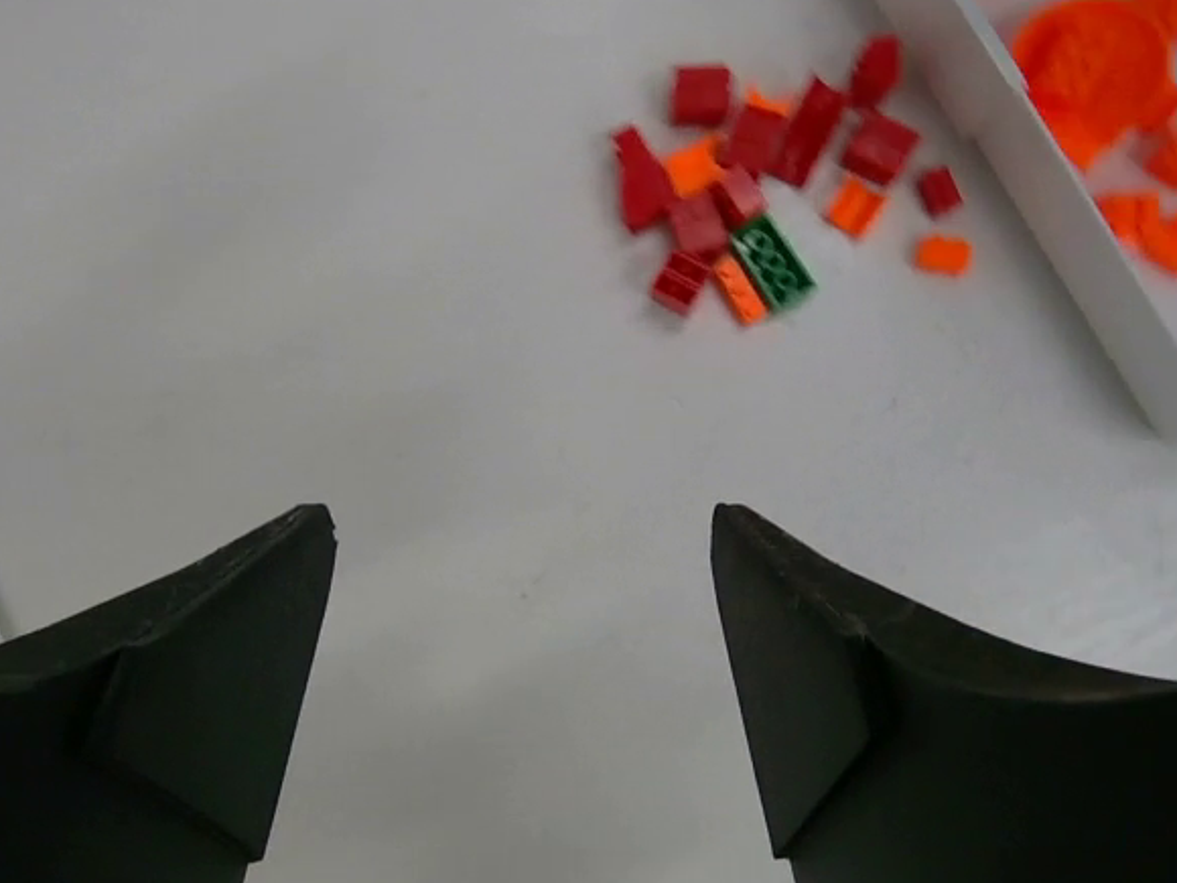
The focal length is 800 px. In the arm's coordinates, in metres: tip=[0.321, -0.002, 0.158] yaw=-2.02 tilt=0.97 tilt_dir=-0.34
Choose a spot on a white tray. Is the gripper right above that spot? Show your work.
White tray: at (944, 19)
Spot straight below the gripper: (596, 508)
Offset right in the picture ≈ 0.116 m
Offset up in the picture ≈ 0.151 m
Picture right, in the arm's axes = (cos(yaw), sin(yaw)) = (cos(-2.02), sin(-2.02)) = (-0.434, -0.901)
Picture up, in the arm's axes = (-sin(yaw), cos(yaw)) = (0.901, -0.434)
Move = offset right × picture right + offset up × picture up = 0.116 × (-0.434, -0.901) + 0.151 × (0.901, -0.434) = (0.086, -0.170) m
New position = tip + move = (0.321, -0.002) + (0.086, -0.170) = (0.407, -0.172) m
Length of the move = √(0.086² + (-0.170)²) = 0.191 m
Lined up (within 0.02 m)? 0.191 ≥ 0.02, so no
